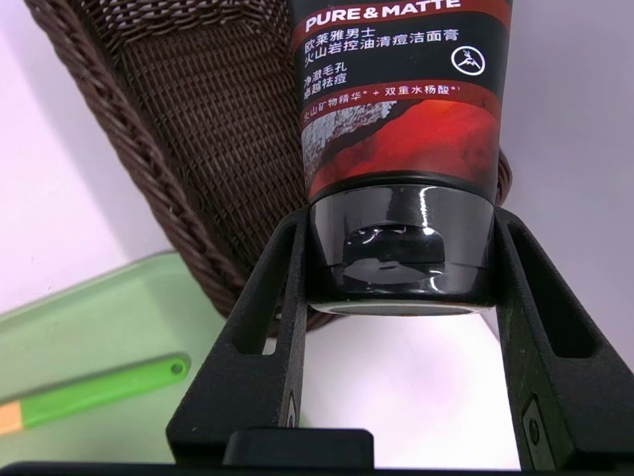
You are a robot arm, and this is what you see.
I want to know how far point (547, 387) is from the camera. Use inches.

Approximately 2.9 in.

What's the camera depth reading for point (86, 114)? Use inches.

Approximately 12.5 in.

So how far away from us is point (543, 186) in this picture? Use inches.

Approximately 9.9 in.

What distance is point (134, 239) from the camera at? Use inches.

Approximately 11.3 in.

